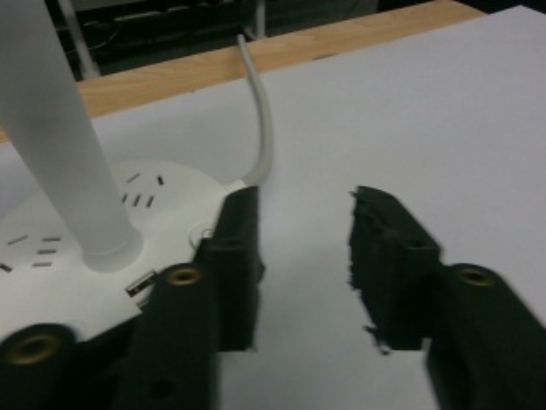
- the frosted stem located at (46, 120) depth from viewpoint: 10.1 cm
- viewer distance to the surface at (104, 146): 24.6 cm
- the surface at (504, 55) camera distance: 34.2 cm
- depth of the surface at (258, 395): 14.7 cm
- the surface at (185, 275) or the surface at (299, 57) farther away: the surface at (299, 57)
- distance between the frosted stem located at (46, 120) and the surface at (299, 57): 30.0 cm
